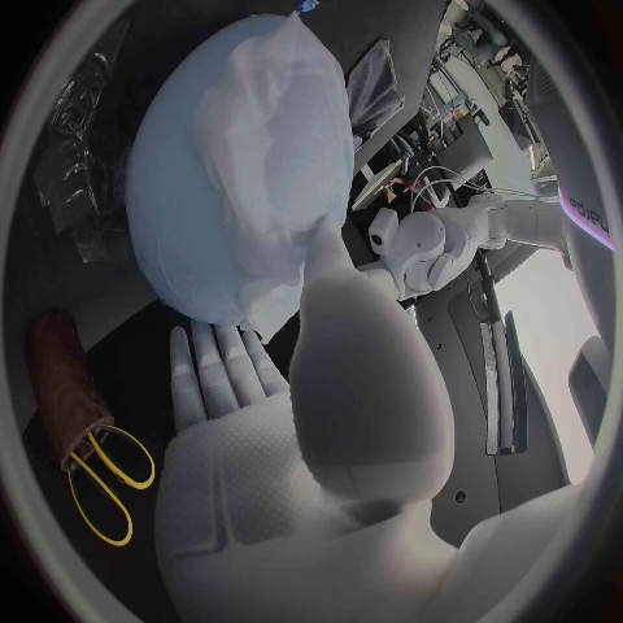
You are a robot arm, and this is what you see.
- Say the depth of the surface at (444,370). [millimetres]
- About 1682 mm.
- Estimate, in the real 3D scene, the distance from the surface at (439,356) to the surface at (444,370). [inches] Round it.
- I'd say 8 in.
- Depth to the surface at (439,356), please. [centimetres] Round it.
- Looks like 184 cm.
